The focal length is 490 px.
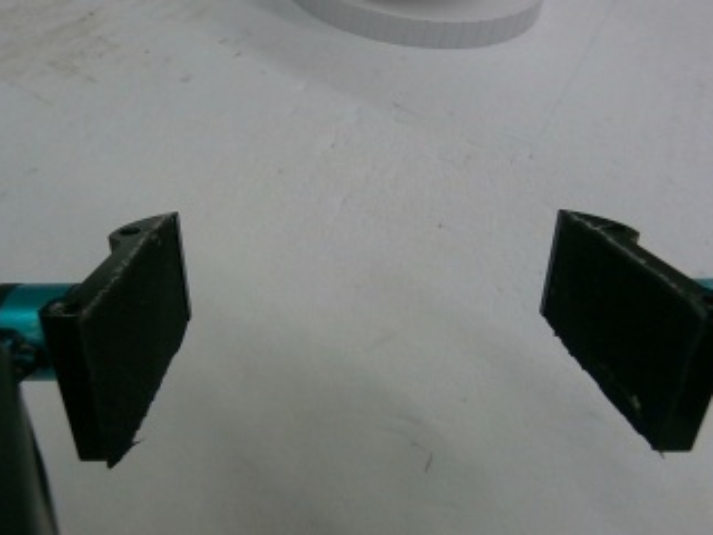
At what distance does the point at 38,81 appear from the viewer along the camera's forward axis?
0.677 feet

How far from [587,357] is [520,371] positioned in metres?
0.053

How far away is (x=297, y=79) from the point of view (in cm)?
22.9

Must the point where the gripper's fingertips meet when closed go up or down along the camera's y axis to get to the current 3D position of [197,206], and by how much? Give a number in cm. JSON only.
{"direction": "up", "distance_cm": 2.9}

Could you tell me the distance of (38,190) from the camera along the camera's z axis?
0.168 m

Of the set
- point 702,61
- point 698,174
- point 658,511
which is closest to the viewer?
point 658,511

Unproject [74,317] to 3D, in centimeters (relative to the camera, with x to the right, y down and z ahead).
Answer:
(-3.9, 0.7, 6.5)

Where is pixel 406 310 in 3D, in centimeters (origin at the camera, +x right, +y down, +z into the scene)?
(1.6, 1.4, 15.7)

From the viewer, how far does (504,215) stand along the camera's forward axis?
7.46 inches

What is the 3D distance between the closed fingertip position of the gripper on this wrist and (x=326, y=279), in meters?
0.049

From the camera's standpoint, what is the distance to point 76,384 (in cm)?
6.7

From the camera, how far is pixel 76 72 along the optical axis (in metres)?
0.213

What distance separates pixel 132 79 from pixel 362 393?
0.178 metres

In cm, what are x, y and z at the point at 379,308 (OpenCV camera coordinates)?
(0.7, 1.3, 15.6)

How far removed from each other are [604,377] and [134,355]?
3.34 inches

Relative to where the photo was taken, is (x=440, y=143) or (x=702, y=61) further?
(x=702, y=61)

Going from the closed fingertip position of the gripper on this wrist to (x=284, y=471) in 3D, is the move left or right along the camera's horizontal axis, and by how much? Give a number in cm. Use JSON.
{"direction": "left", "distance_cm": 2.0}

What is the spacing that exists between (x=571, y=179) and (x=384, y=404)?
0.132 metres

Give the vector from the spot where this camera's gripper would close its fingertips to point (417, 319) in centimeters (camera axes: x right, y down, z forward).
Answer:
(1.7, 1.0, 4.2)

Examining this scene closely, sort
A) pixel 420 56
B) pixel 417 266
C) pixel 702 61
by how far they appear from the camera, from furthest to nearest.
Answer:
pixel 702 61 → pixel 420 56 → pixel 417 266

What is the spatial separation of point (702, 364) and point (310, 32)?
24.3 cm

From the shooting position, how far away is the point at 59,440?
0.118 metres

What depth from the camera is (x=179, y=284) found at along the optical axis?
102 millimetres

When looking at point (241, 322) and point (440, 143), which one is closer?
point (241, 322)

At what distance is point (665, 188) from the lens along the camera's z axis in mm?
212

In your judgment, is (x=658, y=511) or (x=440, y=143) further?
(x=440, y=143)
